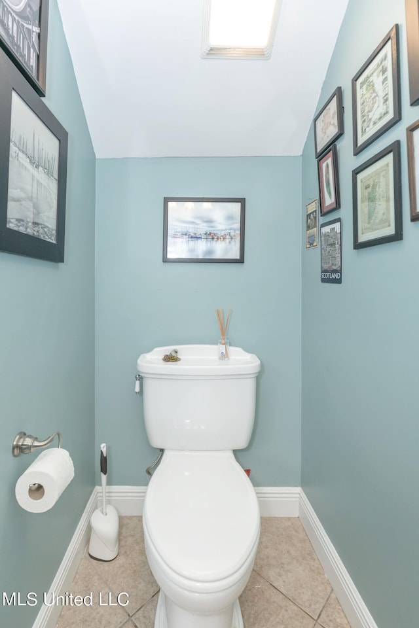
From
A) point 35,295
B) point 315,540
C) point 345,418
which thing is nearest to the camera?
point 35,295

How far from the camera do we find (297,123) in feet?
4.83

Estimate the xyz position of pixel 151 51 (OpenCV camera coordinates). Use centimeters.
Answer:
(-23, -103, 125)

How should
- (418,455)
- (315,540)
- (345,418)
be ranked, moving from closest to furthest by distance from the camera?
(418,455)
(345,418)
(315,540)

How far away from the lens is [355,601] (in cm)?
108

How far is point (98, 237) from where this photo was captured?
1.59 metres

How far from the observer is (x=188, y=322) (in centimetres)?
161

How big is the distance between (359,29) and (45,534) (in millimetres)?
1990

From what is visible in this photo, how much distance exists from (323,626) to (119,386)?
1.22m

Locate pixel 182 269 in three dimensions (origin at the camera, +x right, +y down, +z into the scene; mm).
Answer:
(-135, -223, 1598)

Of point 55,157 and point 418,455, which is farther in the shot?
point 55,157

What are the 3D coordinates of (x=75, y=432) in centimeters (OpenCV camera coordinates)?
(-57, 51, 136)

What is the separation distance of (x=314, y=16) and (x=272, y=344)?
4.36 ft

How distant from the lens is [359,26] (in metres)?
1.08

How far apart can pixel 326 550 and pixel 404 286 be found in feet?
3.73

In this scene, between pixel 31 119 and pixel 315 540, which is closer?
pixel 31 119

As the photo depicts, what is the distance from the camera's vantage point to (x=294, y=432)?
1.65 m

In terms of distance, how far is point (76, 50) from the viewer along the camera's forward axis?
1238 millimetres

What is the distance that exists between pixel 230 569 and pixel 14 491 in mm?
615

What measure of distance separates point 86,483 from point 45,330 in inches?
33.1

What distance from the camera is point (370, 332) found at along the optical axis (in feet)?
3.37

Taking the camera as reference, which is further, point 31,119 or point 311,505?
point 311,505

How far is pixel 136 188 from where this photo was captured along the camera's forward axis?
1.59 m
